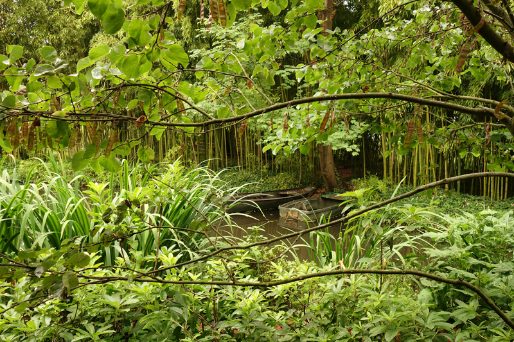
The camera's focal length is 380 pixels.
Depth of the hanging seed pod seen at (462, 56) from the viewer? Roughly is fine.

It's roughly 111 centimetres from the lens.

Depth of the point at (133, 69) from the viewer? Roughly is fine.

It's roughly 106 centimetres from the lens.

Depth of the point at (103, 145) from the viewer? Roughly is fine.

It's roughly 110 centimetres from the lens.

